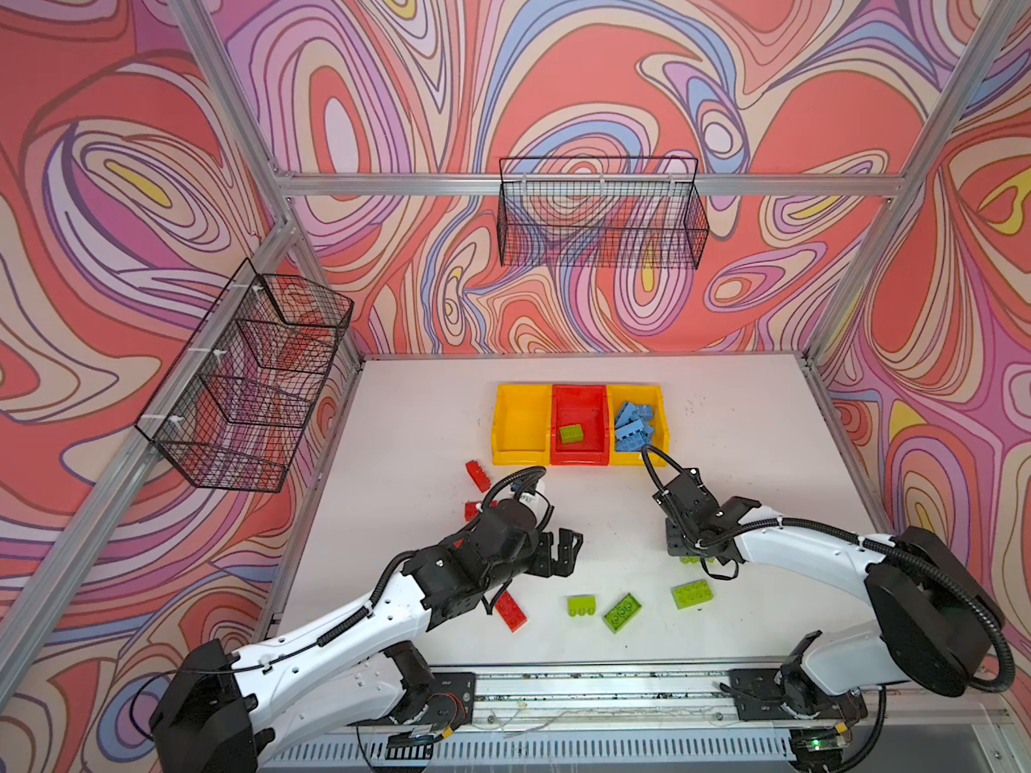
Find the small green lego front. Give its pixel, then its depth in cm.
(576, 606), 81.9 cm
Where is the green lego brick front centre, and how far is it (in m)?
(625, 611), 0.818 m
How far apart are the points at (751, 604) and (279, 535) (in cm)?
91.2
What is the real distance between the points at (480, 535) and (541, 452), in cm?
41.9
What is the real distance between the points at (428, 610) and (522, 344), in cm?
83.4
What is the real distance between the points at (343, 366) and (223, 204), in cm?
49.4
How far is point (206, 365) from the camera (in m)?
0.701
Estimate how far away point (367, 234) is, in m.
1.026
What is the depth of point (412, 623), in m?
0.520
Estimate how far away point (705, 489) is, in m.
0.819
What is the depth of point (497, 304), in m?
1.173
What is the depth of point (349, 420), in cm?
112.3
